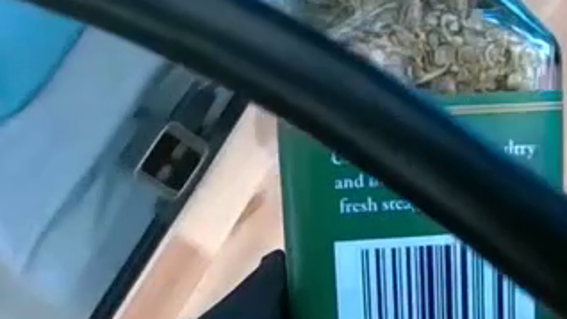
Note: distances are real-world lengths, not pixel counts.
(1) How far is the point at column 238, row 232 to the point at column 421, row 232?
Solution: 33.9 cm
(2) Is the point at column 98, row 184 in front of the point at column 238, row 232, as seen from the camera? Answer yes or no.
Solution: no
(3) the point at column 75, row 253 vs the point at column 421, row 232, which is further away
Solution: the point at column 75, row 253
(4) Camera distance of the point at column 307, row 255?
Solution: 8.3 cm
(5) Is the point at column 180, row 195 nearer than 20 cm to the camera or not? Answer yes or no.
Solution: no
